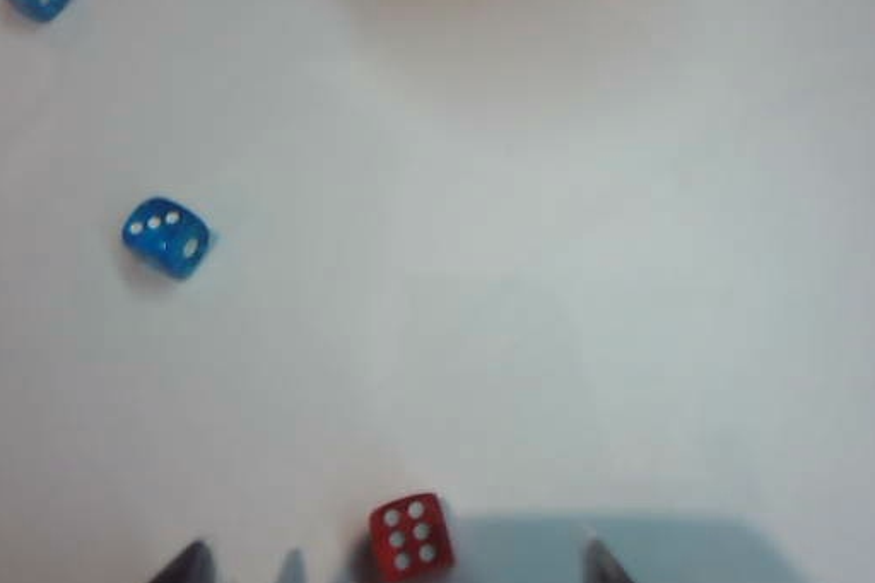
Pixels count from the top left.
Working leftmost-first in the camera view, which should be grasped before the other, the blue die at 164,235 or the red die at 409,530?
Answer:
the blue die
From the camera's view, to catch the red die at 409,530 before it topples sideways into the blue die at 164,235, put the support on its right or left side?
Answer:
left
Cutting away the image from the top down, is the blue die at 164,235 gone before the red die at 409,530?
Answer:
yes
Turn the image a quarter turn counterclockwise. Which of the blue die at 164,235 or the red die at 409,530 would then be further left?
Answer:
the blue die
